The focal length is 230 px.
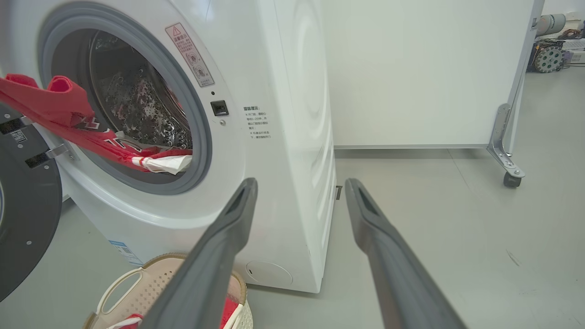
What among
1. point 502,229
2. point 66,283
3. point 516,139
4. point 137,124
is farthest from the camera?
point 516,139

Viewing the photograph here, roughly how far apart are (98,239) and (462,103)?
4.527 feet

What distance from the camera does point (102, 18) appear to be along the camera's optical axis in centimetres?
27.1

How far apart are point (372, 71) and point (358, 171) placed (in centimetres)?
37.1

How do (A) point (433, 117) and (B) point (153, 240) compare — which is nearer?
(B) point (153, 240)

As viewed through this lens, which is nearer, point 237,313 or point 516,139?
point 237,313

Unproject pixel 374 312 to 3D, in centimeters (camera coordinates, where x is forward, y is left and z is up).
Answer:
(46.2, -18.1, -28.1)

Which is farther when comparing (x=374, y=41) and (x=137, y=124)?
(x=374, y=41)

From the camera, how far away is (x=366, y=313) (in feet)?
1.533

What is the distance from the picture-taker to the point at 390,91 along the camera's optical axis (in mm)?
758

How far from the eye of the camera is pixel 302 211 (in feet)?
1.194

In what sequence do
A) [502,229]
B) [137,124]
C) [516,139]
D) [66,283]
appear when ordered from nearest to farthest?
1. [137,124]
2. [502,229]
3. [66,283]
4. [516,139]

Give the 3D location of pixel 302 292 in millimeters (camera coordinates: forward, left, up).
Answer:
(528, -33, -268)

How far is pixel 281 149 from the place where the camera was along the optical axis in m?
0.298

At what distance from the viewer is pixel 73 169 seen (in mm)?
462

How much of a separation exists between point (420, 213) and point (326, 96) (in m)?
0.450

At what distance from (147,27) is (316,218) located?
16.18 inches

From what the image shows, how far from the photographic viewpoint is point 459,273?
49.5 centimetres

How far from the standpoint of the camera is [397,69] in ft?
2.345

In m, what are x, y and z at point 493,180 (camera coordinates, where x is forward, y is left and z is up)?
(0.713, -0.685, -0.001)

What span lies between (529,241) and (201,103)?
0.797 m

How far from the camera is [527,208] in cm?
59.9

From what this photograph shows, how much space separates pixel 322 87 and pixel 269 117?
33.1 centimetres
